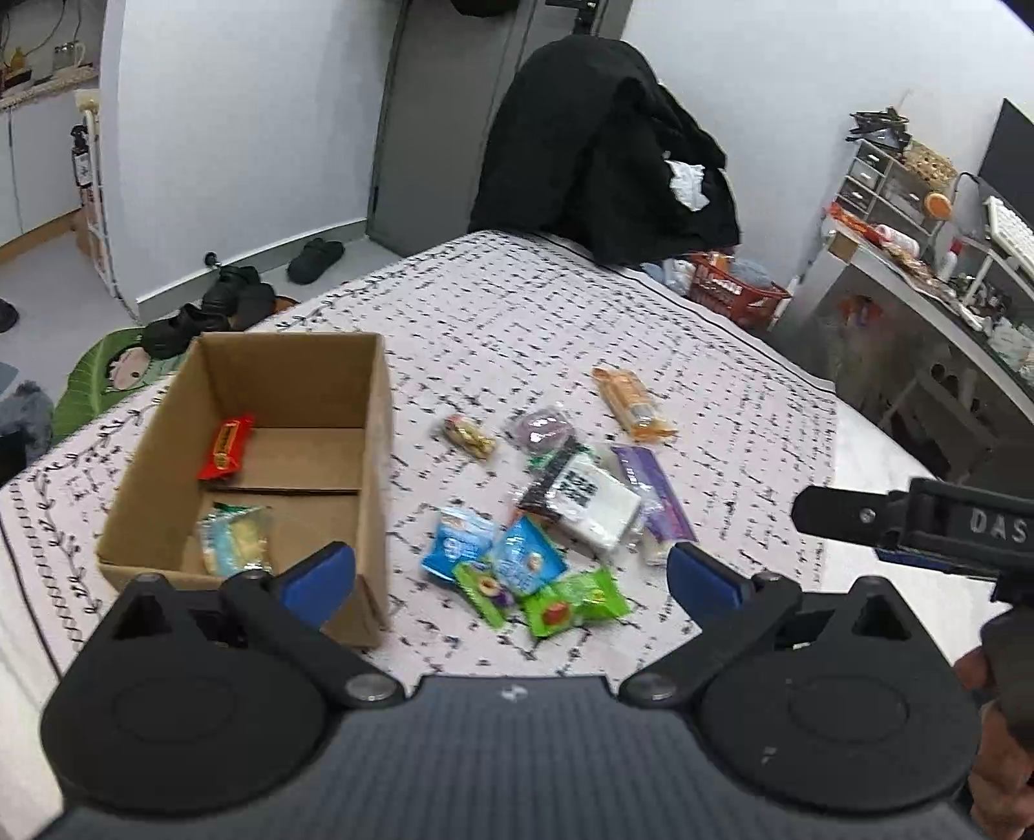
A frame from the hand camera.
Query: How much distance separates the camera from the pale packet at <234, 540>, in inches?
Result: 10.6 inches
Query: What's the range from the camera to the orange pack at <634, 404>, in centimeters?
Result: 45.1 centimeters
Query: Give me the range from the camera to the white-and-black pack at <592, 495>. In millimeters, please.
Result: 341 millimeters
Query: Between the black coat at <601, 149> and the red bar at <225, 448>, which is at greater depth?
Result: the black coat
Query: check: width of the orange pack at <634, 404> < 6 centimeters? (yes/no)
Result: yes
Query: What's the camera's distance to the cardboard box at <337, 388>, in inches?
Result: 13.9 inches
